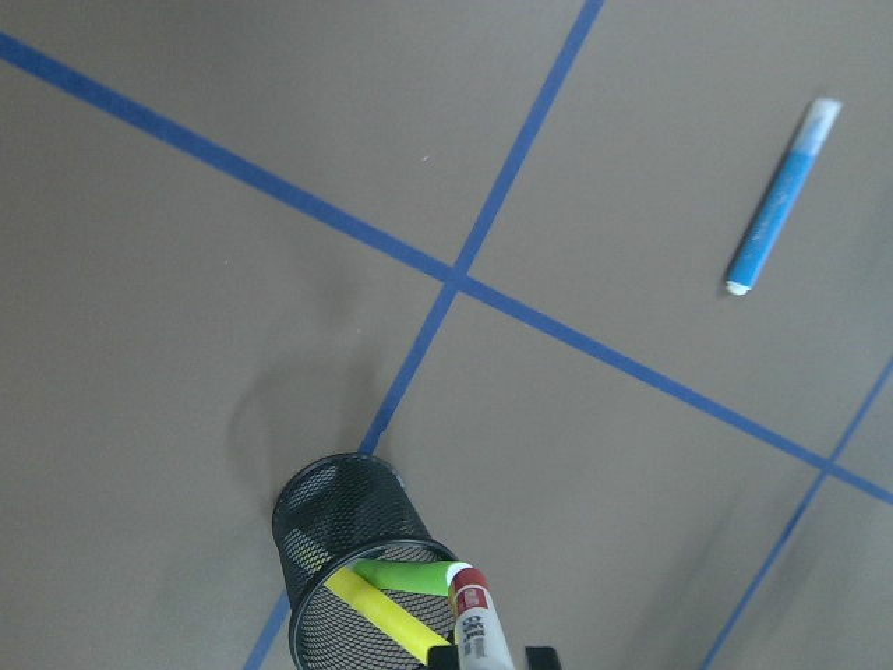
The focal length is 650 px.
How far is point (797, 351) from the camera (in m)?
0.56
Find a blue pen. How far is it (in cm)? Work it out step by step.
Pixel: (783, 194)
Opposite edges: (733, 293), (830, 99)
Span in the image = √((830 - 733)² + (293 - 99)²) = 217 px
Real span ≈ 16.2 cm
Depth = focal length · real span / span in the image = 650 · 16.2 / 217 = 48.5 cm
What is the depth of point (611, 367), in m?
0.48
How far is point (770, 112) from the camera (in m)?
0.48
